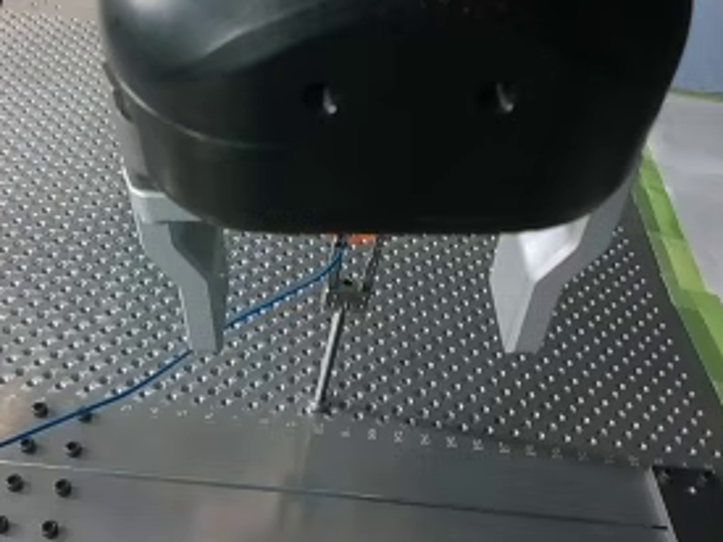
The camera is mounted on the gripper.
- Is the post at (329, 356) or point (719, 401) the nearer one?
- The post at (329, 356)
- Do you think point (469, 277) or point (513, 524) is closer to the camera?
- Point (513, 524)
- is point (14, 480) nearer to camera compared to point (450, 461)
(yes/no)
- Yes
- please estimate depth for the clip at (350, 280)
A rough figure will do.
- Approximately 520 mm
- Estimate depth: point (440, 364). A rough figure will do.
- Approximately 652 mm
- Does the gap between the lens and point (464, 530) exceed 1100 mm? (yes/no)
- No
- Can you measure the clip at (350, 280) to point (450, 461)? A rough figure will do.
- Approximately 162 mm
